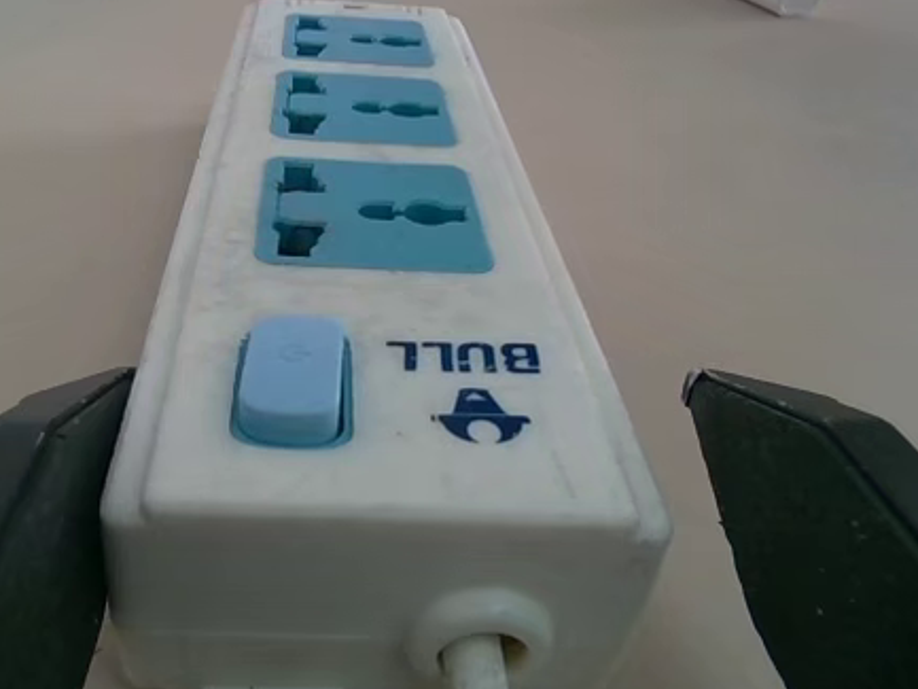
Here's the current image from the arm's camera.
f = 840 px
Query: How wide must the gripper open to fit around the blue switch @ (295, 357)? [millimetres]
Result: 11 mm
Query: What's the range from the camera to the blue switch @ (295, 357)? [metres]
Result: 0.089 m
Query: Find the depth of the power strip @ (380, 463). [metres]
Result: 0.082 m
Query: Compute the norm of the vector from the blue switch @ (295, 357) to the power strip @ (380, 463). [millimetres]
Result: 15 mm
